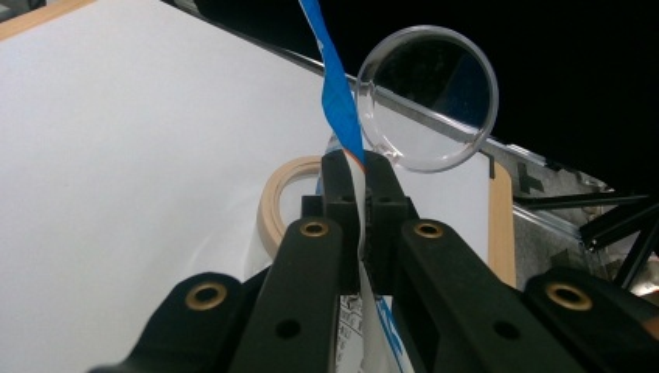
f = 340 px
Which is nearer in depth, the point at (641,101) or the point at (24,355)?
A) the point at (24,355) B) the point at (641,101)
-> A)
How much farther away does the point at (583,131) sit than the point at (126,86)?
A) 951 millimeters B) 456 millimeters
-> A)
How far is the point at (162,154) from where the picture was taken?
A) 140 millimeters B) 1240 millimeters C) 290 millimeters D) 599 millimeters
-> C)
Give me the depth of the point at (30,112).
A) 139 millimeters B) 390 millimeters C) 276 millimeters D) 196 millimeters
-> C)
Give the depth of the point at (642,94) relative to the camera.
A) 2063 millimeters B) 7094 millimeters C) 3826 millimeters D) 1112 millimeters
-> D)
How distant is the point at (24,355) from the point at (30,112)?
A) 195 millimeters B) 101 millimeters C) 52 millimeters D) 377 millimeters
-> A)
